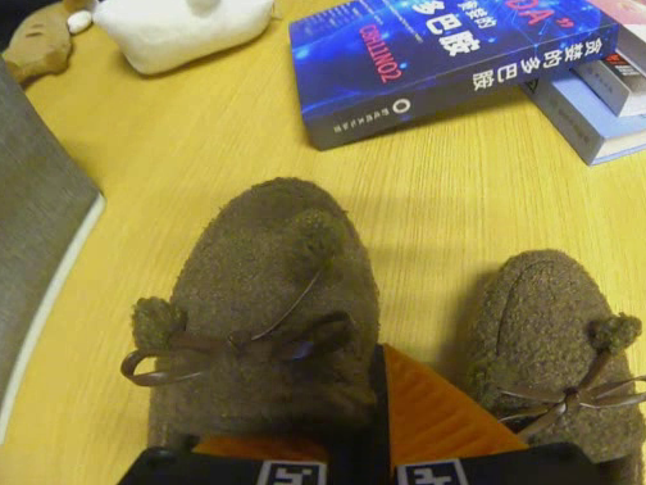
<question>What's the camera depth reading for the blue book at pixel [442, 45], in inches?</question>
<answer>Approx. 10.8 in</answer>
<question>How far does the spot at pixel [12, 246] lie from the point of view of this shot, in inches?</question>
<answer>Approx. 8.6 in</answer>
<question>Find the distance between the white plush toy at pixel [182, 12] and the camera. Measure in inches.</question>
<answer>Approx. 12.7 in</answer>
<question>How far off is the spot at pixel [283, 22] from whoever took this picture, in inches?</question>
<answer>Approx. 16.9 in</answer>
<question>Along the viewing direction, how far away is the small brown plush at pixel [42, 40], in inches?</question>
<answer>Approx. 16.0 in</answer>
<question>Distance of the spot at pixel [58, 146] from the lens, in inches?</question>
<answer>Approx. 9.6 in</answer>
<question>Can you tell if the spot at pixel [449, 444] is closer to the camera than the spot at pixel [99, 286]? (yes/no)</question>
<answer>Yes</answer>
